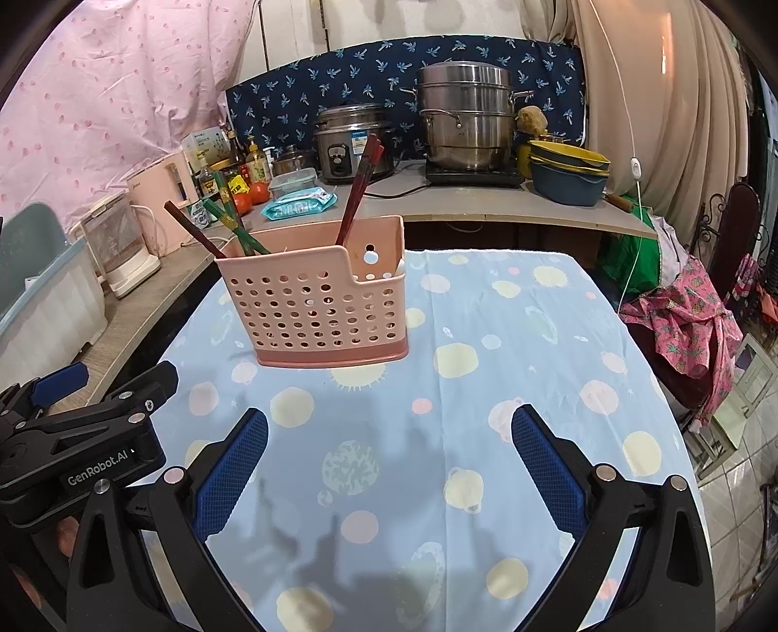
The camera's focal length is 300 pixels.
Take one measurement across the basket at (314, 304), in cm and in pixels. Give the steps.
True size: about 16.0 cm
Opposite edges: (307, 223), (320, 367)
Apparent size = sqrt((320 - 307)^2 + (367 - 223)^2) = 145 px
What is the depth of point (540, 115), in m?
0.68
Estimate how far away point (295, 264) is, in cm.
25.3
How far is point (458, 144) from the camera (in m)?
0.69
